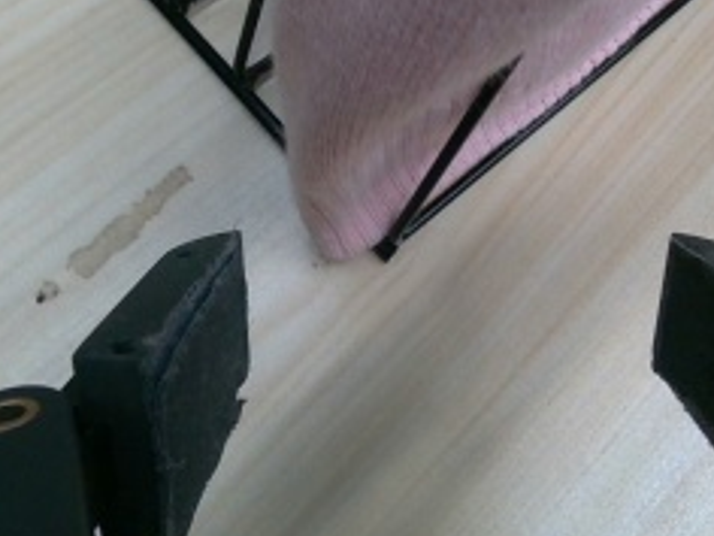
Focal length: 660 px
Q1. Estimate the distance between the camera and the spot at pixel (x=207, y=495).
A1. 16.0 centimetres

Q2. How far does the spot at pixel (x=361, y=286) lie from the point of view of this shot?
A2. 17.3 centimetres

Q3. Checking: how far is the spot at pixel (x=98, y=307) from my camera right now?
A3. 17.2 centimetres

